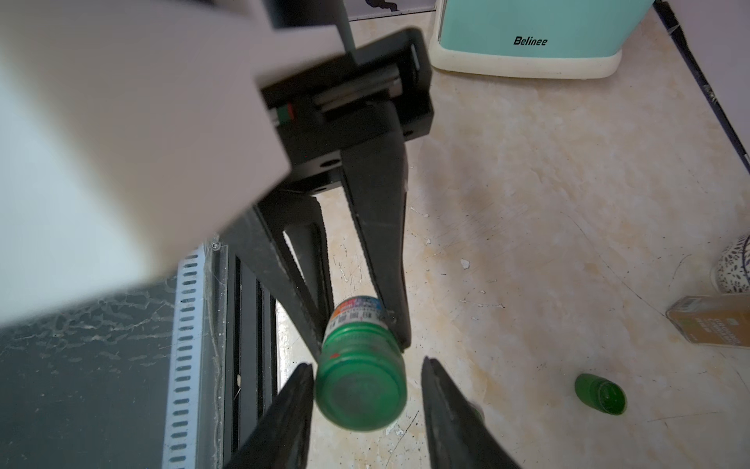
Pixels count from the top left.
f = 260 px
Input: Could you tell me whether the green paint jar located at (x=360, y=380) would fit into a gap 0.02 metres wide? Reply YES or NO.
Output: NO
